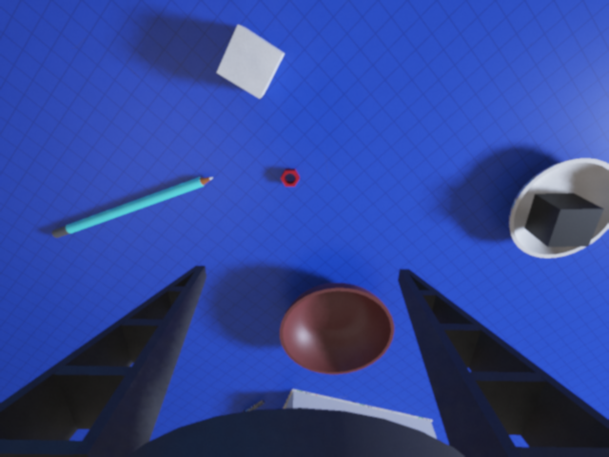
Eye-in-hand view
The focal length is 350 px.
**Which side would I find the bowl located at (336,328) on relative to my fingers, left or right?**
Right.

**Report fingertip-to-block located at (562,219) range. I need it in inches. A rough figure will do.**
Roughly 9 inches.

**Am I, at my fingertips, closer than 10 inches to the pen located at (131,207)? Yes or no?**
Yes.

